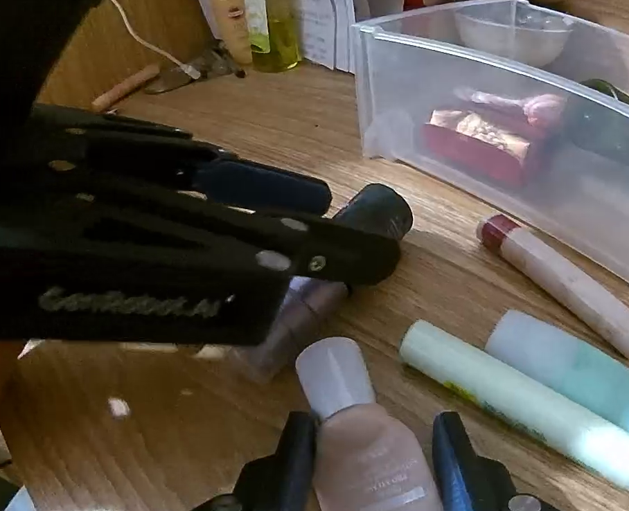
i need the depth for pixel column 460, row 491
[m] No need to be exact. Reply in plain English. The z-distance from the camera to pixel column 460, row 491 is 0.08 metres.
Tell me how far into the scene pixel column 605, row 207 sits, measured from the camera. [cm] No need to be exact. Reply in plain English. The range from the camera to pixel column 605, row 207 is 14 centimetres.
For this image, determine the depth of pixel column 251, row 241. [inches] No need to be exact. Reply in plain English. Pixel column 251, row 241 appears at a camera distance of 4 inches.
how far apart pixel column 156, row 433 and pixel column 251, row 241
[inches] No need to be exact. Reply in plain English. Pixel column 156, row 433 and pixel column 251, row 241 sit about 3 inches from each other.
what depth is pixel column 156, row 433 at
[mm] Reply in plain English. The camera is separated from pixel column 156, row 433 by 132 millimetres.
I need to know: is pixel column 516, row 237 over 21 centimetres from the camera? no
